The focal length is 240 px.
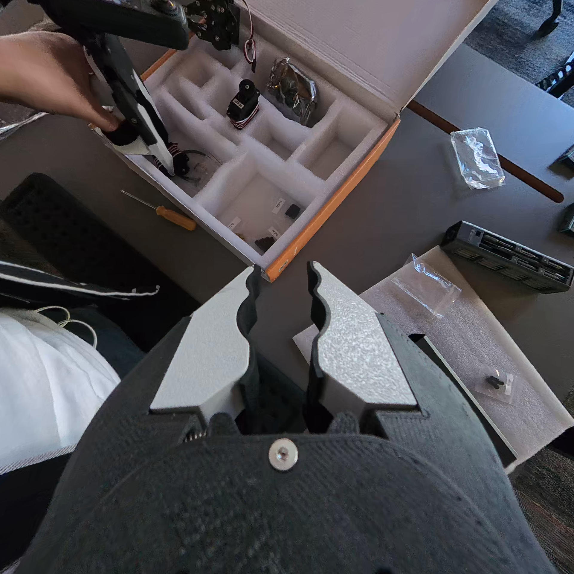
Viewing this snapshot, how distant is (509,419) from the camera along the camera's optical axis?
344mm

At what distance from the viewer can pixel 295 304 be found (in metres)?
0.38

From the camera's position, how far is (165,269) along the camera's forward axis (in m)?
0.39

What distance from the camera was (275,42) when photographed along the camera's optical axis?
1.211 ft

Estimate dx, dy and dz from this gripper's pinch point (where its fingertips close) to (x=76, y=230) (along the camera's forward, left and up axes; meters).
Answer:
(0.231, 0.334, 0.077)

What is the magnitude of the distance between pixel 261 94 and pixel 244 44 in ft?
0.20

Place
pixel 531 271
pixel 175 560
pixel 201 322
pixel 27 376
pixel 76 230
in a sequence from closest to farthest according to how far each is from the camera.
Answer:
pixel 175 560 < pixel 201 322 < pixel 27 376 < pixel 531 271 < pixel 76 230

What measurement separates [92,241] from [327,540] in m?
0.48

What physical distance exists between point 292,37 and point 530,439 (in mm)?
673

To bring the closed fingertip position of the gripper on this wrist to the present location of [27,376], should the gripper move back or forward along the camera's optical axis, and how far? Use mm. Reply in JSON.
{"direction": "forward", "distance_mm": 52}

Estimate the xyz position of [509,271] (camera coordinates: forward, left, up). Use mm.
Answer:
(360, -333, 24)

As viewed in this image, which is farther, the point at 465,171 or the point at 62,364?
the point at 465,171

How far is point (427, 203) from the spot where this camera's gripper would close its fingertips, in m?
0.37

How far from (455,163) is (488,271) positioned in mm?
192

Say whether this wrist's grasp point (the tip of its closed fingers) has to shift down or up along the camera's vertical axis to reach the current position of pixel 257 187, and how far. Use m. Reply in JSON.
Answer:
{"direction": "up", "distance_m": 0.154}

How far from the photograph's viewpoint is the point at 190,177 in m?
0.41

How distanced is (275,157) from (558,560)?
1694mm

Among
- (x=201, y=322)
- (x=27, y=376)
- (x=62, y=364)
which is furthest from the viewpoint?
(x=62, y=364)

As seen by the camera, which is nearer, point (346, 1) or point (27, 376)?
point (27, 376)

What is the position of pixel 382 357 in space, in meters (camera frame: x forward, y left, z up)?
(0.077, -0.030, -0.022)

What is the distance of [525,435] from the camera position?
1.118ft

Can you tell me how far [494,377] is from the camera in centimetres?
34.9

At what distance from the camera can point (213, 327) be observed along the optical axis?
0.09 metres

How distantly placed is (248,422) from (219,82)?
501mm

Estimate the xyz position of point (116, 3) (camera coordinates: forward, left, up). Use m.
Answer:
(0.218, 0.154, 0.257)

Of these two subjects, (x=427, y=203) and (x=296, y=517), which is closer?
(x=296, y=517)

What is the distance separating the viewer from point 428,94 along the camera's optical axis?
43.5 centimetres
